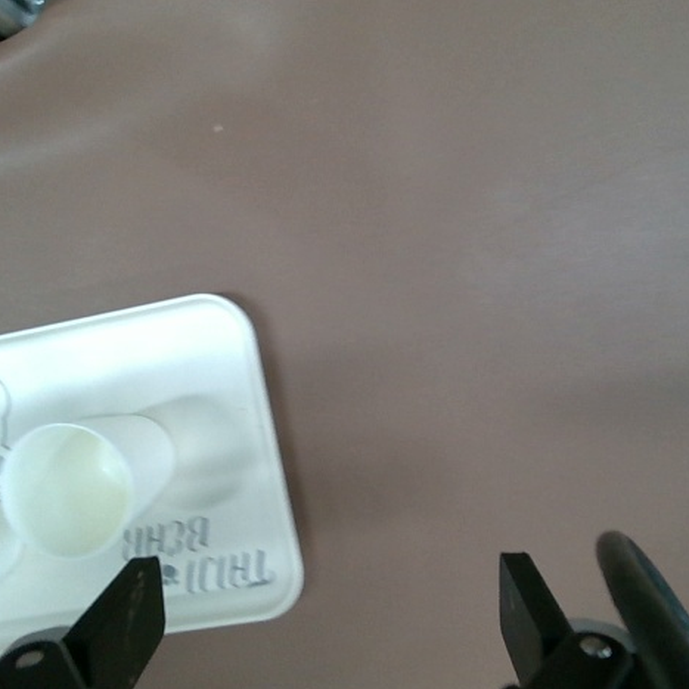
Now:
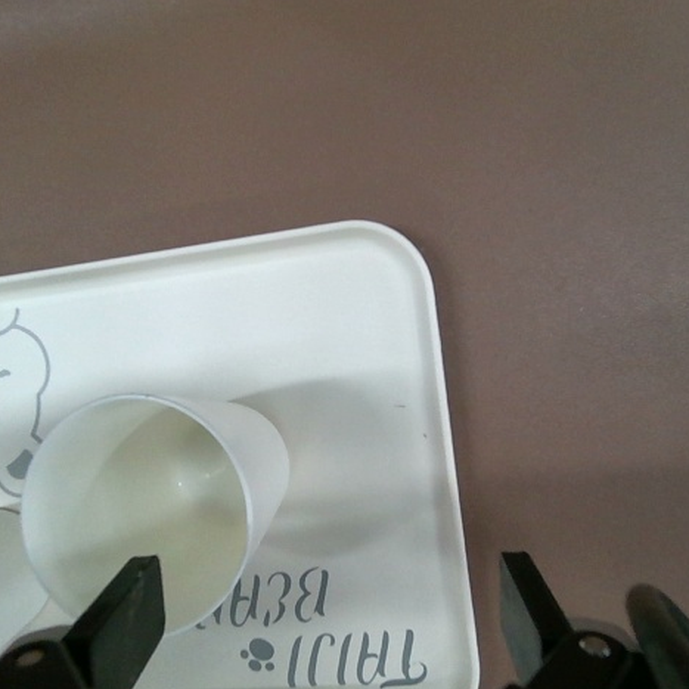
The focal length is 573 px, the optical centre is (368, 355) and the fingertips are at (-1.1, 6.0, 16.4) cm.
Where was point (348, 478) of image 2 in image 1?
[213, 458]
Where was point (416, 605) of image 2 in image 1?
[262, 534]
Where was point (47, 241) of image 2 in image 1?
out of view
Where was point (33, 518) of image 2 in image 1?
[9, 504]
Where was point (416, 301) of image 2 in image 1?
[245, 342]
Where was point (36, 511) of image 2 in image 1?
[10, 499]
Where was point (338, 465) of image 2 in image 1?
[206, 450]
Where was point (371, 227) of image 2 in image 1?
[210, 298]
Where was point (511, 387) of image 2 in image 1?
[311, 391]
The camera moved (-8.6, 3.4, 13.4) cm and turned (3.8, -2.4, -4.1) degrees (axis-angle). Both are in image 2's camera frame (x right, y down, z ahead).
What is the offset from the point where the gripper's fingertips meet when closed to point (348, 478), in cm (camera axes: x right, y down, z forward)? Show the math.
Same point in image 1: (213, 458)
Lens distortion: small
Without the rotation = (213, 458) rotated by (-3.8, 2.4, 4.1) degrees = (228, 486)
Shift in x = 228 - 348 = -120 px
Pixels from centre = 228 - 368 = -140 px
Depth = (focal length × move right - pixels from centre × move ahead) / shift = (573 × (-8.6) - (-140) × 13.4) / (-120) = (-4927.8 - (-1876)) / (-120) = -3051.8 / (-120) = 25.4 cm
Right of the camera = (x - centre x) × depth / focal length = (348 - 368) × 25.4 / 573 = -0.9 cm
Down from the camera = (y - centre y) × depth / focal length = (478 - 355) × 25.4 / 573 = 5.5 cm
Offset = (right, down, depth) - fingertips = (-0.9, 5.5, 25.4) - (-1.1, 6.0, 16.4) = (0.2, -0.5, 9.0) cm
Would the fingertips close on that exact spot? no
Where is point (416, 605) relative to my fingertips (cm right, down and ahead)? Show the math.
Same point in image 1: (262, 534)
Lens distortion: small
Without the rotation = (262, 534) rotated by (-3.8, 2.4, 4.1) degrees = (270, 568)
Shift in x = 270 - 416 = -146 px
Pixels from centre = 270 - 368 = -98 px
Depth = (focal length × move right - pixels from centre × move ahead) / shift = (573 × (-8.6) - (-98) × 13.4) / (-146) = (-4927.8 - (-1313.2)) / (-146) = -3614.6 / (-146) = 24.8 cm
Right of the camera = (x - centre x) × depth / focal length = (416 - 368) × 24.8 / 573 = 2.1 cm
Down from the camera = (y - centre y) × depth / focal length = (605 - 355) × 24.8 / 573 = 10.8 cm
Offset = (right, down, depth) - fingertips = (2.1, 10.8, 24.8) - (-1.1, 6.0, 16.4) = (3.2, 4.8, 8.4) cm
Would the fingertips close on that exact spot? no
